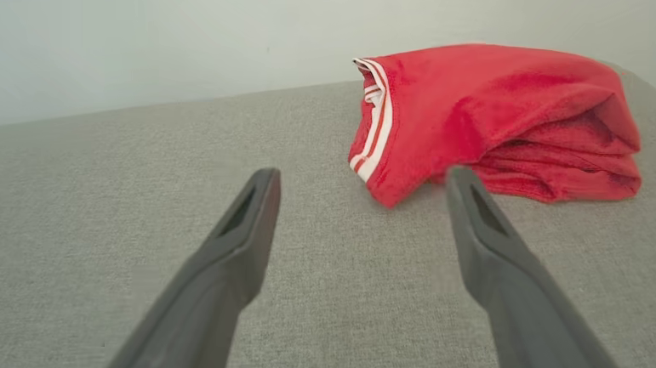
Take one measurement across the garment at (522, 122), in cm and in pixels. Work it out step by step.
Actual size ≈ 19.1 cm
Edges: (359, 127), (632, 119)
Apparent size = √((632 − 359)² + (127 − 119)²) = 273 px
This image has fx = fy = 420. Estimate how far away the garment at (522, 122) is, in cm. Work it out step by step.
Distance = focal length × actual size / apparent size = 420 × 19.1 / 273 = 29.4 cm
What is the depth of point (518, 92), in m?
0.284
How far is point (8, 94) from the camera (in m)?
0.617
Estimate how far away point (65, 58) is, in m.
0.591
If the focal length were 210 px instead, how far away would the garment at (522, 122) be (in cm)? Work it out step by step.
Distance = focal length × actual size / apparent size = 210 × 19.1 / 273 = 14.7 cm
